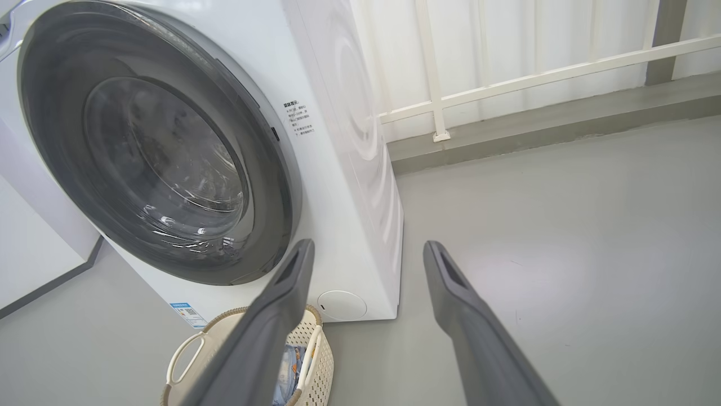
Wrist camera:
In this photo, does the point at (177, 300) lie less than 420 mm from the point the shot was taken from? -> No.
What is the direct line distance between the white railing seen at (506, 87) and the point at (337, 96)? -> 890 mm.
The basket seen at (312, 360) — depth? -> 439 mm.
Checking: how far is the basket seen at (312, 360) from the door seen at (56, 113)? -> 566 mm.
nearer the camera? the white railing seen at (506, 87) or the door seen at (56, 113) -> The door.
Which is the more faraway one, the point at (153, 175) or the point at (656, 35)? -> The point at (656, 35).
